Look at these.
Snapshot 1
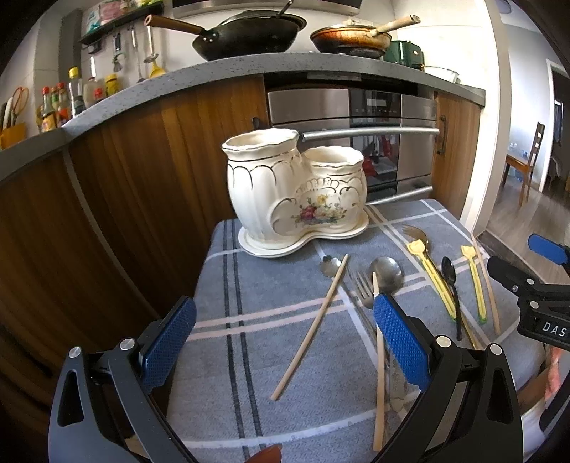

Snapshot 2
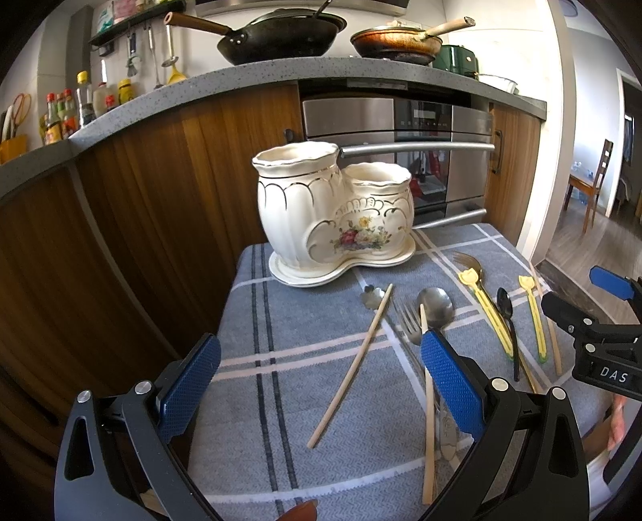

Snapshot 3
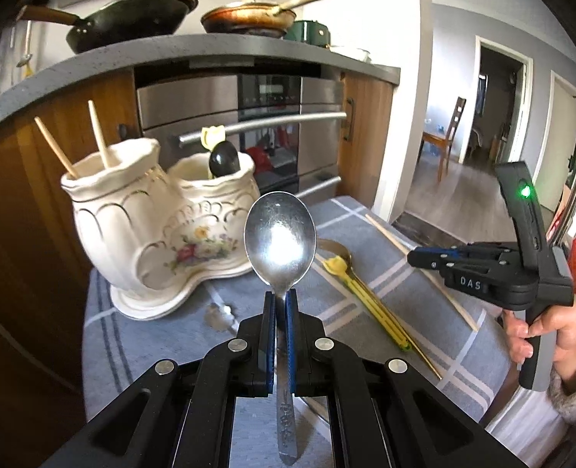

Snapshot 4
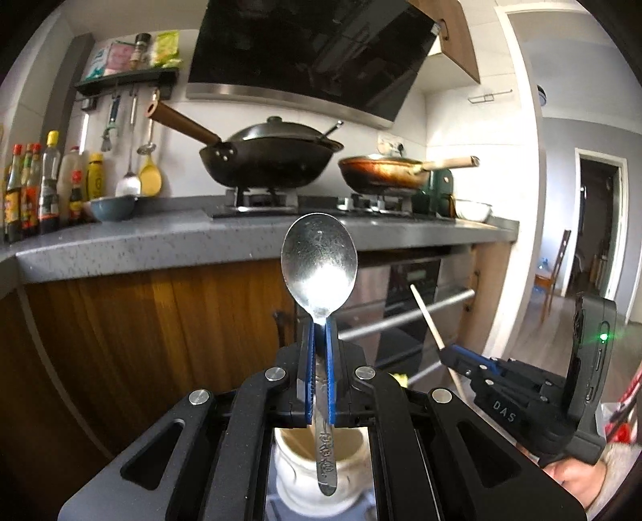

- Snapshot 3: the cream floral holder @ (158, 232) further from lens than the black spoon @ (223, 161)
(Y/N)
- N.
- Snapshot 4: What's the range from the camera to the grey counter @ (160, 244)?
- 9.7 in from the camera.
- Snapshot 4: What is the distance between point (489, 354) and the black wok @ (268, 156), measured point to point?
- About 50.6 in, straight-line.
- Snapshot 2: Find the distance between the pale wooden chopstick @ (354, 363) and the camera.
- 7.9 in or so.
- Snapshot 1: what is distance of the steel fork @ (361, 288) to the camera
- 9.2 in, roughly.
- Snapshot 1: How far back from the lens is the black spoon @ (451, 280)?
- Somewhere near 8.2 in.
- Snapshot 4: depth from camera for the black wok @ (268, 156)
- Approximately 18.5 in.
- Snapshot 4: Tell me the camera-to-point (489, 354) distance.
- Estimated at 38.7 in.
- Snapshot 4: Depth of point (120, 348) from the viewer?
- Estimated at 10.3 in.
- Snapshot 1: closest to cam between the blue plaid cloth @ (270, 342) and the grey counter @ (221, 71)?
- The nearer one is the blue plaid cloth.
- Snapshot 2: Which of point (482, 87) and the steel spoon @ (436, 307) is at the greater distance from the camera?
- Looks like point (482, 87).
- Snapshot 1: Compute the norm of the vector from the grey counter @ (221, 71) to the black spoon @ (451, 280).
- They're about 19.3 in apart.
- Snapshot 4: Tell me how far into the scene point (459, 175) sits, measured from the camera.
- Roughly 42.3 in.
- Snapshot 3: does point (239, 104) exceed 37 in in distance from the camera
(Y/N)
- N.
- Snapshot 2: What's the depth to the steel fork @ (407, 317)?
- 9.5 in or so.
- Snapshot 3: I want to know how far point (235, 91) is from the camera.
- Somewhere near 15.9 in.
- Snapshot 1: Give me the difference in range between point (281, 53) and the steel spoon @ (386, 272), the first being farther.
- Point (281, 53) is 3.2 in farther back.
